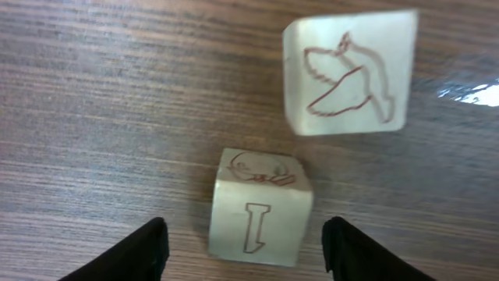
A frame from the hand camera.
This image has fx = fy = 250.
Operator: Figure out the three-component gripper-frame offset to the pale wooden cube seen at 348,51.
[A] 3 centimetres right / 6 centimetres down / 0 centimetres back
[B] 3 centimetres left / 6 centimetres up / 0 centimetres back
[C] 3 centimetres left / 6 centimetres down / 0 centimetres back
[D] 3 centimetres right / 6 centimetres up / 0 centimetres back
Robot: [D]
